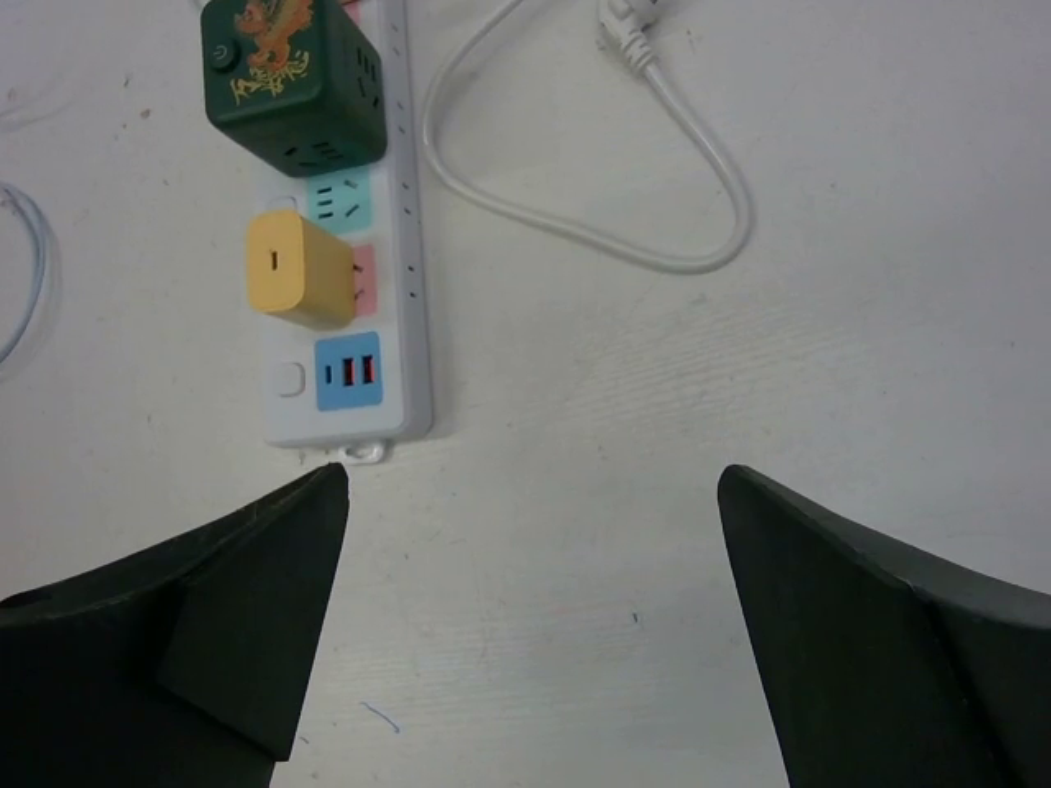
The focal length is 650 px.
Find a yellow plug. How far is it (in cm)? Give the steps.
Position in the image: (301, 266)
Endpoints: (300, 215), (300, 324)
Apparent size = 324 - 215 = 109 px
True size ≈ 4.5 cm
Depth = focal length · true size / apparent size = 650 · 4.5 / 109 = 26.8 cm
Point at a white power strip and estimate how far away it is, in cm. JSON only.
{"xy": [370, 204], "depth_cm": 30.1}
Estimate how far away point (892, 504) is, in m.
0.265
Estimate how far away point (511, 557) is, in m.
0.301
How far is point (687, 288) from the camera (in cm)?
29.3
